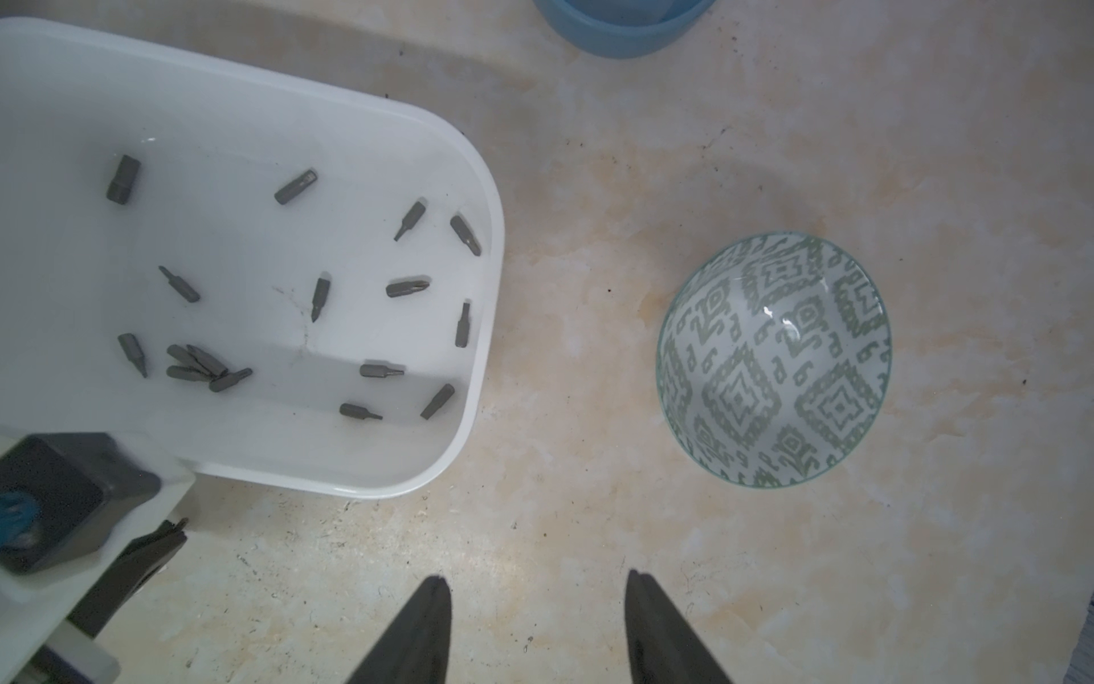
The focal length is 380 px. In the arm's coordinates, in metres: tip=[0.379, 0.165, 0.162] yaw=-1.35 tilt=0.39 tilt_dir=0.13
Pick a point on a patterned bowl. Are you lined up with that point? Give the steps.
Patterned bowl: pixel (776, 340)
Spot straight below the gripper: (534, 424)
Error right in the image ≈ 0.148 m
Error up in the image ≈ 0.051 m
Image right, in the arm's axes = (cos(yaw), sin(yaw)) = (cos(-1.35), sin(-1.35)) = (0.219, -0.976)
Image up, in the arm's axes = (-sin(yaw), cos(yaw)) = (0.976, 0.219)
Move = error right × image right + error up × image up = 0.148 × (0.219, -0.976) + 0.051 × (0.976, 0.219) = (0.082, -0.133) m
Goal = tip + move = (0.379, 0.165) + (0.082, -0.133) = (0.461, 0.032) m
Distance to move = √(0.082² + (-0.133)²) = 0.156 m
Lined up (within 0.02 m)? 0.156 ≥ 0.02, so no
